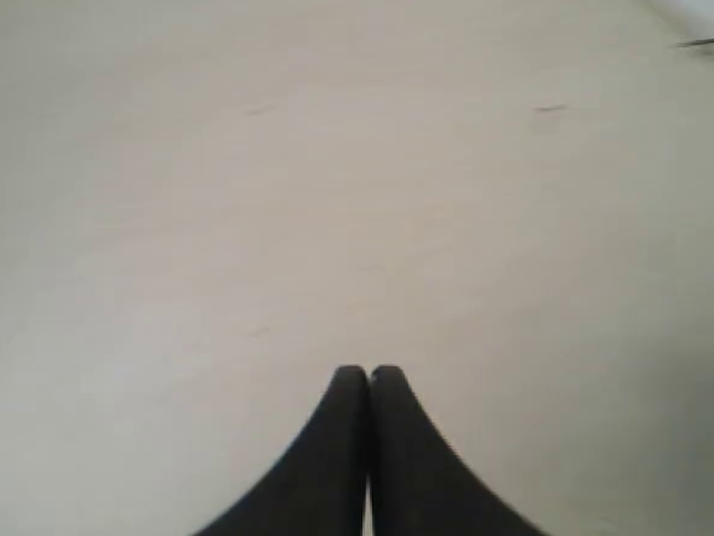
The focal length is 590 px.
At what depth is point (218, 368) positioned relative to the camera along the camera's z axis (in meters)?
0.26

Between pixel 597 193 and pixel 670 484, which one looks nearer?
pixel 670 484

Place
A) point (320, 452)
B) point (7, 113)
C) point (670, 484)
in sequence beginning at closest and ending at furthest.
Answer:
point (320, 452) → point (670, 484) → point (7, 113)

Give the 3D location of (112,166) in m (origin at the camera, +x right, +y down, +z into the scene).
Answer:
(-0.116, -0.048, 0.285)

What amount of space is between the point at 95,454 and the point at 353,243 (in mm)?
140

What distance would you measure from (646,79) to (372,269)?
159 mm

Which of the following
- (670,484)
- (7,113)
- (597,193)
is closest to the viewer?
(670,484)

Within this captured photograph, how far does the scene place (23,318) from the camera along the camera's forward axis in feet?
0.89

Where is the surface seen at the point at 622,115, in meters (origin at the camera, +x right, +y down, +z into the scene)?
(0.125, -0.071, 0.279)

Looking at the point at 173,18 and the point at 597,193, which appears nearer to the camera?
the point at 597,193

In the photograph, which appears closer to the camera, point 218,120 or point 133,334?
point 133,334

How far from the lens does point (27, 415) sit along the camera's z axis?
0.26m

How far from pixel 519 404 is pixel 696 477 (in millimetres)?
75

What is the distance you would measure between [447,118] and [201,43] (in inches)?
5.06

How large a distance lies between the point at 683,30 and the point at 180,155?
0.806 feet

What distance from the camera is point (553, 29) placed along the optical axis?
28.9 centimetres

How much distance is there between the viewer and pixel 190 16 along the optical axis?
30.1cm

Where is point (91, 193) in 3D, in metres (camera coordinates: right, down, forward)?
(-0.124, -0.035, 0.282)

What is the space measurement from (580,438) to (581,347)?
0.123ft

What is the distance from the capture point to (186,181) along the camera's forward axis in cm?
28.2

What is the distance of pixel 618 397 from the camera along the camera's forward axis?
0.829 ft

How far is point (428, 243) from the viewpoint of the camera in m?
0.27

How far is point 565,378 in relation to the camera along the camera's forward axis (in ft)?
0.84
